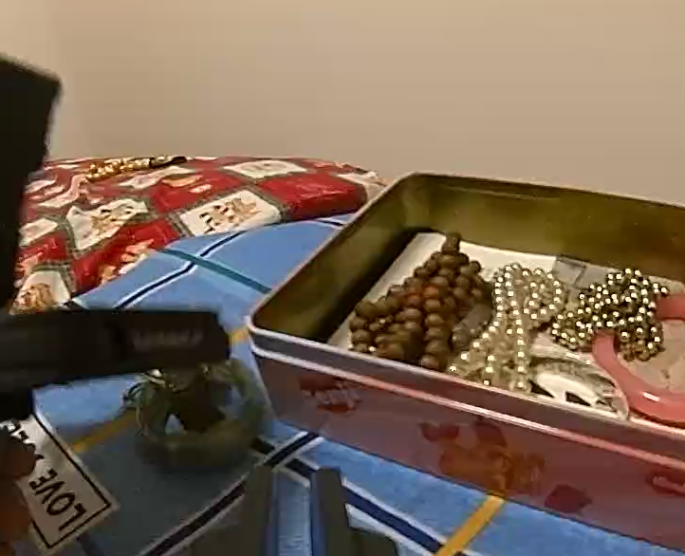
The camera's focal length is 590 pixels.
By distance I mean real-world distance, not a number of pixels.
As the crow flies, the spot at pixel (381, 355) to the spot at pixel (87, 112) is 225.5 cm.
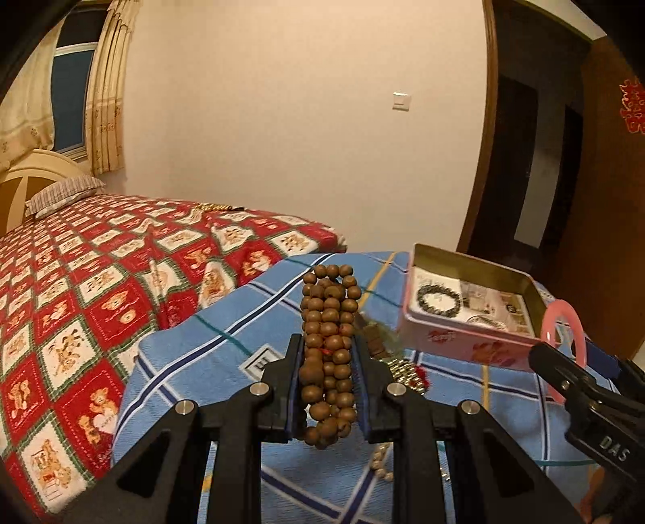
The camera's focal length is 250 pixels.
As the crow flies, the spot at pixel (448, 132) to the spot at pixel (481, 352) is 118.3 cm.
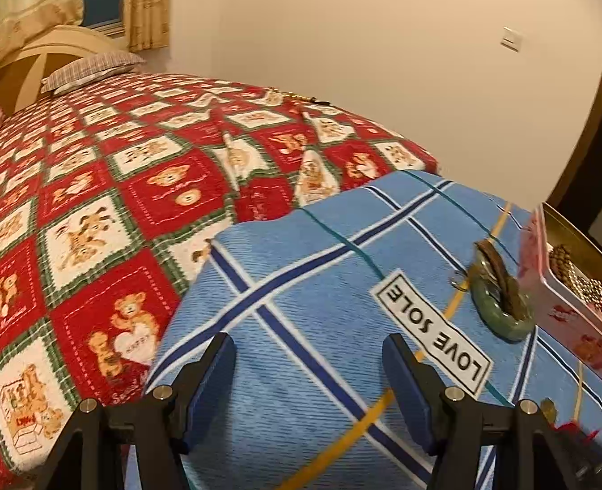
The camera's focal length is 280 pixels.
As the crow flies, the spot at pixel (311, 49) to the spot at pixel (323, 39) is 10.2 cm.
